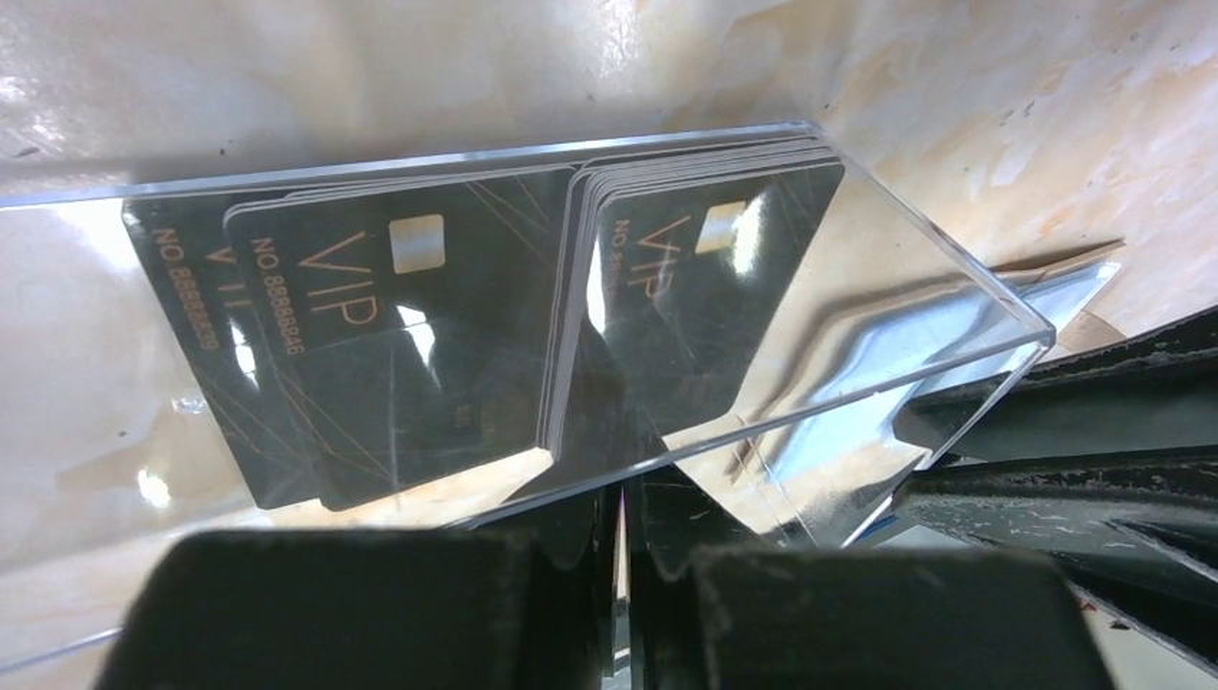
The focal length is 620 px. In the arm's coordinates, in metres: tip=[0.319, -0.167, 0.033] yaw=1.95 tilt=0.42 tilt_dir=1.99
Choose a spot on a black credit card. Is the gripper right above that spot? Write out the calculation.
Black credit card: pixel (175, 226)
Where the gripper would land: (588, 366)
Error right in the image ≈ -0.064 m
Error up in the image ≈ 0.070 m
Image right, in the arm's axes = (cos(yaw), sin(yaw)) = (cos(1.95), sin(1.95)) = (-0.370, 0.929)
Image up, in the arm's axes = (-sin(yaw), cos(yaw)) = (-0.929, -0.370)
Move = error right × image right + error up × image up = -0.064 × (-0.370, 0.929) + 0.070 × (-0.929, -0.370) = (-0.041, -0.085) m
Target = tip + move = (0.319, -0.167) + (-0.041, -0.085) = (0.278, -0.252) m
Distance to move = √((-0.041)² + (-0.085)²) = 0.094 m
Lined up (within 0.02 m)? 0.094 ≥ 0.02, so no
